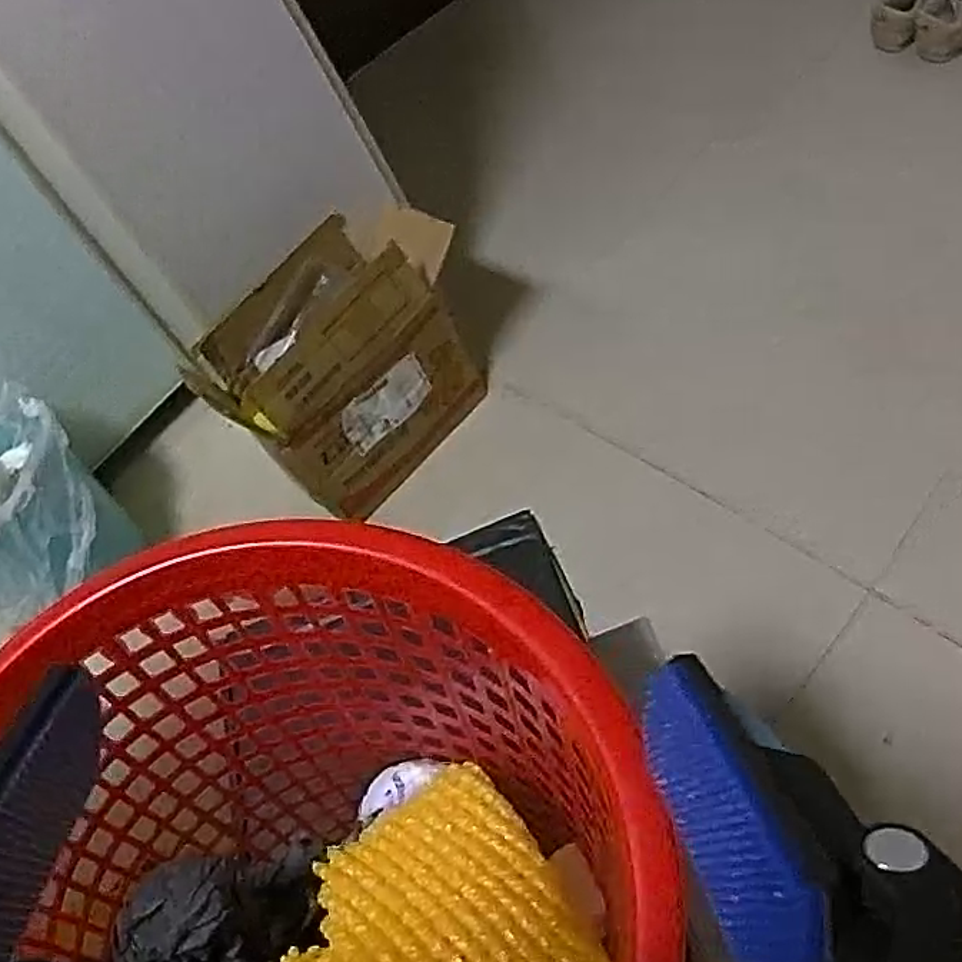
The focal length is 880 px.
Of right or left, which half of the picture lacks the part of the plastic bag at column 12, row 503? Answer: right
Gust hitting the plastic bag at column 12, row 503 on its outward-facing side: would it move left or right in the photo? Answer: right
